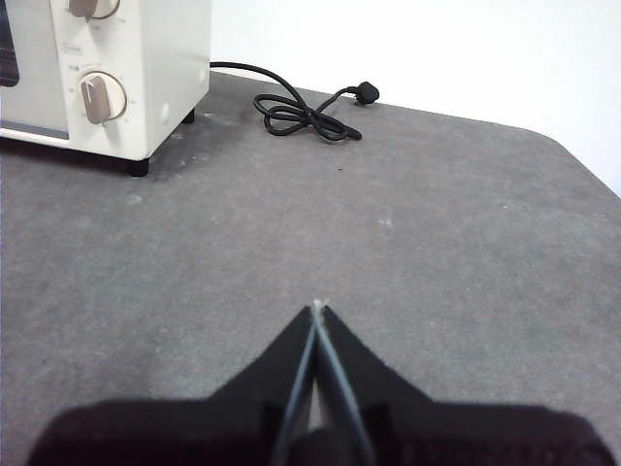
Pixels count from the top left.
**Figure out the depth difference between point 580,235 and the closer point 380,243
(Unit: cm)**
8.2cm.

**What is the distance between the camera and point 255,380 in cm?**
8.5cm.

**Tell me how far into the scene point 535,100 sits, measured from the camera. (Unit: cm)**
72.3cm.

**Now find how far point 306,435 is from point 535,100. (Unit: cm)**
76.8cm.

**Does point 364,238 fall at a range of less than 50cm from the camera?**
Yes.

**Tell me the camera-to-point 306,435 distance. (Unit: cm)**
9.6cm.

